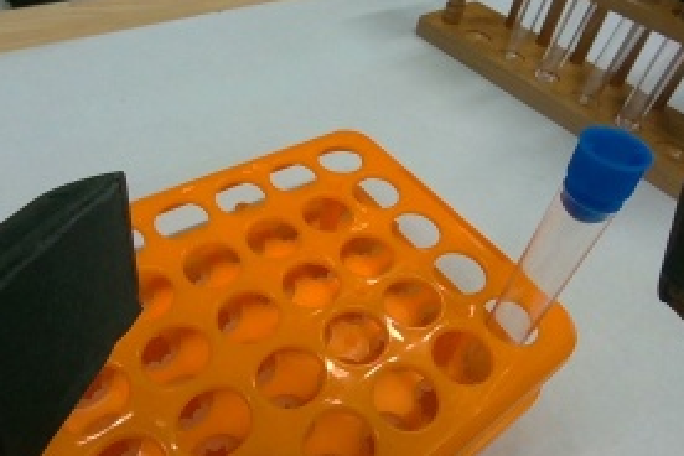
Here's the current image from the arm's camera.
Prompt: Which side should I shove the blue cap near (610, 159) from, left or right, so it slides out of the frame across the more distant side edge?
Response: Right

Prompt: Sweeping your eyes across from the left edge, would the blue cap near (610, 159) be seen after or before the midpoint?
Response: After

